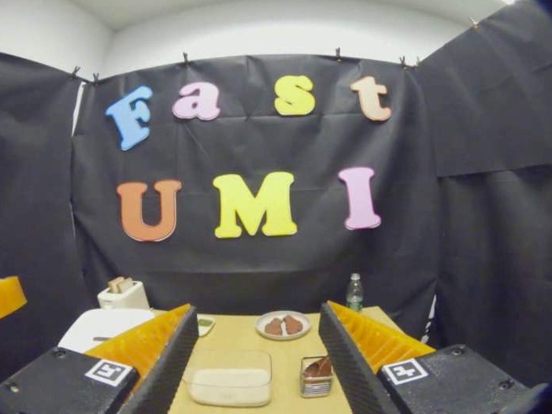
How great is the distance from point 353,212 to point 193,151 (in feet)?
2.632

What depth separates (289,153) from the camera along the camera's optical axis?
115.6 cm

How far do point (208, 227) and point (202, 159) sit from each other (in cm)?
35.6

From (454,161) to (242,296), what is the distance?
49.31 inches

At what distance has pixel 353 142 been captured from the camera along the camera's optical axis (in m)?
1.161

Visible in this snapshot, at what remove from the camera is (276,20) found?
51.60 inches

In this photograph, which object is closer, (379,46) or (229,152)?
(229,152)

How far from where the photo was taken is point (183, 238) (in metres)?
1.078

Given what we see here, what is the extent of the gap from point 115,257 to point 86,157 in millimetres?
558

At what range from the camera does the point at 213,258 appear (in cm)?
107.7

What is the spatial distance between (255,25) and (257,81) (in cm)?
67.3

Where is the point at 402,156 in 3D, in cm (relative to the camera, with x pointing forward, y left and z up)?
(114.9, -64.8, 29.0)

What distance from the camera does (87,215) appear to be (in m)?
0.912

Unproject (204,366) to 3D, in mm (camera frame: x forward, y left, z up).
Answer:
(564, 193, -517)

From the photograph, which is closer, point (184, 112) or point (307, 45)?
point (184, 112)

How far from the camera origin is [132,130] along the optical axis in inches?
39.88

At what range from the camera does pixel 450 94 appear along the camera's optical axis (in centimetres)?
98.4

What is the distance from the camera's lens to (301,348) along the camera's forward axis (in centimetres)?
69.4

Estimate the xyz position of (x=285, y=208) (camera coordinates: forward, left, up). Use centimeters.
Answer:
(112.4, -4.3, -1.0)

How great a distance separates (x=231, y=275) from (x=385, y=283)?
2.386ft

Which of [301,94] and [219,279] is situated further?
[301,94]
